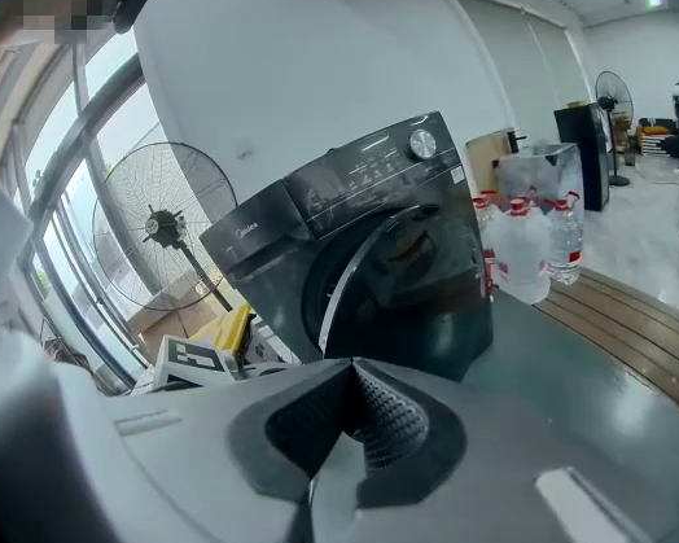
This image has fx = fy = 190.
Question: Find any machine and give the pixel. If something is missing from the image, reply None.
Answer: (331, 219)

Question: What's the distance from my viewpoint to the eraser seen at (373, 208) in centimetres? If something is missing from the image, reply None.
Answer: None

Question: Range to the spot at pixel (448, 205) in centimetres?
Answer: 40.2 cm

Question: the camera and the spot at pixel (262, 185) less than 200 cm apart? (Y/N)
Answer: Y

